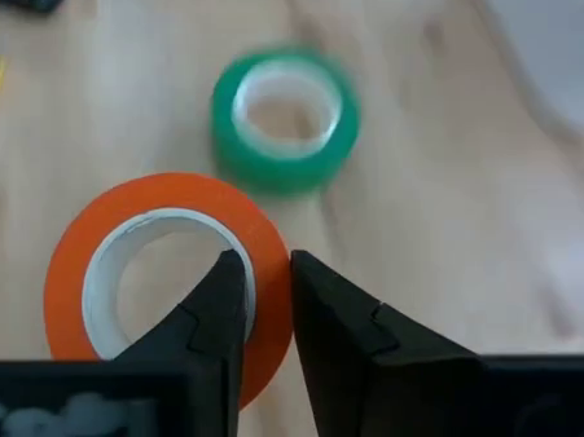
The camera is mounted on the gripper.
If the aim is to nudge the green tape roll at (276, 164) so it ends up further from the orange-red tape roll at (178, 190), should the gripper contact the green tape roll at (276, 164) on its right or left side from the camera's perspective?
left
Suppose someone at the camera is told the orange-red tape roll at (178, 190) is rightward of the green tape roll at (276, 164). Were they told the truth?
no
In a depth map from this camera where larger values mean farther, would the orange-red tape roll at (178, 190) have a larger value than the green tape roll at (276, 164)?
no
Moving straight at a fixed speed, which of the orange-red tape roll at (178, 190) or the green tape roll at (276, 164) would take the camera fewer seconds to touch?
the orange-red tape roll
